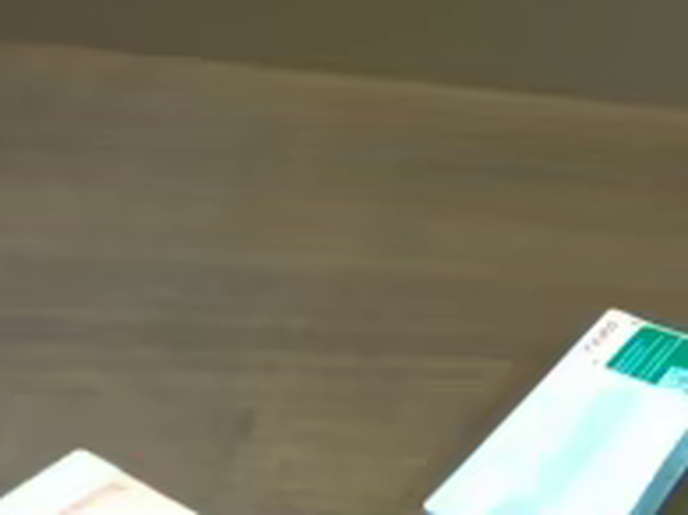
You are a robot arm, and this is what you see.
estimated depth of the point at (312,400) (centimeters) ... 39
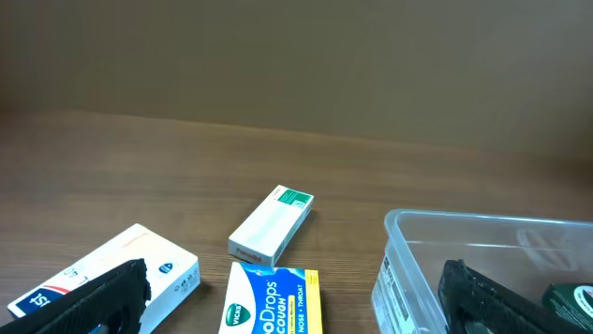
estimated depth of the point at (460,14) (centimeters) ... 52
